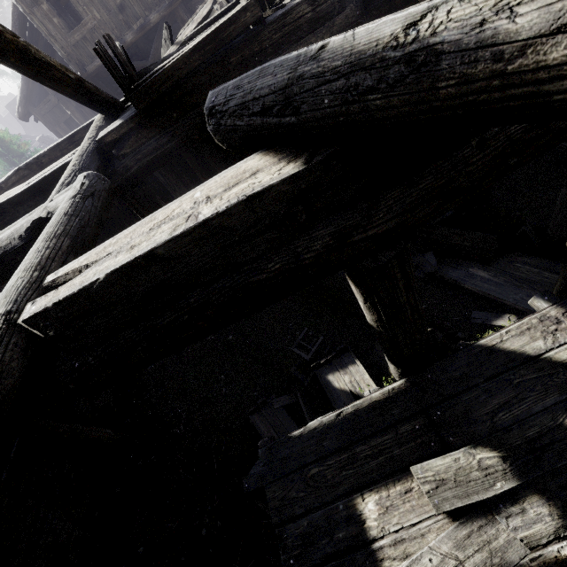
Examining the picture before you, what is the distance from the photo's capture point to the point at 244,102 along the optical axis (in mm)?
1629

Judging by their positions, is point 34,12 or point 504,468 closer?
point 504,468

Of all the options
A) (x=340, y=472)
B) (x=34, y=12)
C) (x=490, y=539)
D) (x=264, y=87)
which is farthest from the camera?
(x=34, y=12)

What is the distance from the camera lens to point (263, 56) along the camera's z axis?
4.35m

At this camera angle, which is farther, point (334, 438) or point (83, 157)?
point (83, 157)

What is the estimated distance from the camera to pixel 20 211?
493cm

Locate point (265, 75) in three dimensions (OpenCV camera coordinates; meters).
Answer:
(-0.10, -1.11, 1.51)

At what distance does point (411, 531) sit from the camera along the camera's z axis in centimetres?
268

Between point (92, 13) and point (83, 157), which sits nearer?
point (83, 157)

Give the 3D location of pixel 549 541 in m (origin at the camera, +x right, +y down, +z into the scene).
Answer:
(2.17, 2.10, 2.31)

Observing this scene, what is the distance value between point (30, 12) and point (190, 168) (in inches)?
375

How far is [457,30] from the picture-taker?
888 millimetres

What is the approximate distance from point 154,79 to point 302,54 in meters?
3.82

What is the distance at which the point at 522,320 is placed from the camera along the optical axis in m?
3.29

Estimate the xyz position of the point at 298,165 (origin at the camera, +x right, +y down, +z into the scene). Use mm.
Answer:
(78, -628, 1505)

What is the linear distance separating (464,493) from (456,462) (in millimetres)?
251

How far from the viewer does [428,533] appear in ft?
8.61

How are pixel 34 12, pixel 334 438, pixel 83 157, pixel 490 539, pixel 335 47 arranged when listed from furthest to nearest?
1. pixel 34 12
2. pixel 83 157
3. pixel 334 438
4. pixel 490 539
5. pixel 335 47

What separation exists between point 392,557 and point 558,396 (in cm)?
221

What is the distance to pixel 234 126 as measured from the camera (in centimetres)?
175

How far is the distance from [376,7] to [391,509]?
666 cm

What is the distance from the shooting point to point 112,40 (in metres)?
4.32

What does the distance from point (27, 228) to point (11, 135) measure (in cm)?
2628
